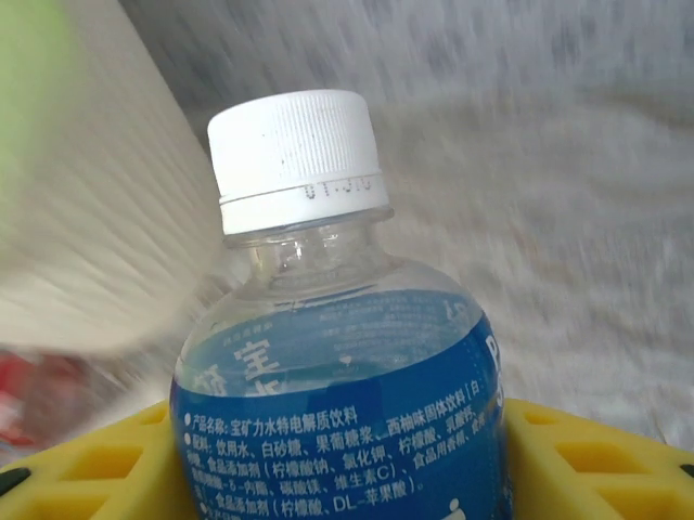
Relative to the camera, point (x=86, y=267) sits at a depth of 8.4 in.
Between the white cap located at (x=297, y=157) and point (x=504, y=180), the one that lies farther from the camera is point (x=504, y=180).
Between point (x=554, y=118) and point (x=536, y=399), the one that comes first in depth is point (x=536, y=399).
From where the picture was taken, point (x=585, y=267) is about 13.3 in away.
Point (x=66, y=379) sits 12.7 in from the camera.
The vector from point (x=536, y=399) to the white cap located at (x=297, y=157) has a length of 11.6 in.
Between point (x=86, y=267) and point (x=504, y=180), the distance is 12.8 in.
